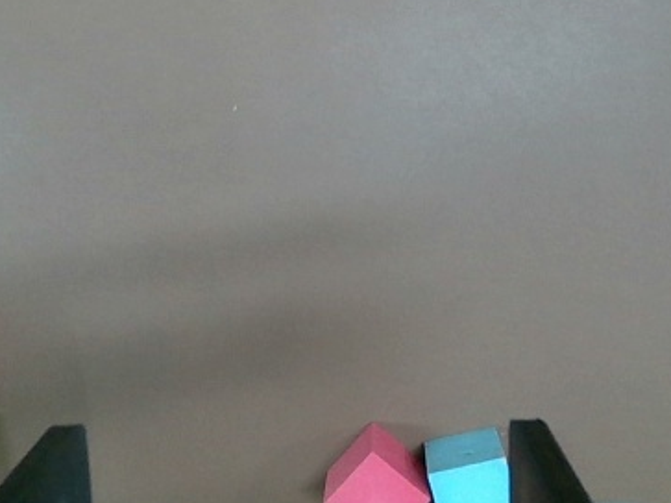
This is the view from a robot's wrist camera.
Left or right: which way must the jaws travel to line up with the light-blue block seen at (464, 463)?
right
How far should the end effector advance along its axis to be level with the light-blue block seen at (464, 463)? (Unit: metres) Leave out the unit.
0.364
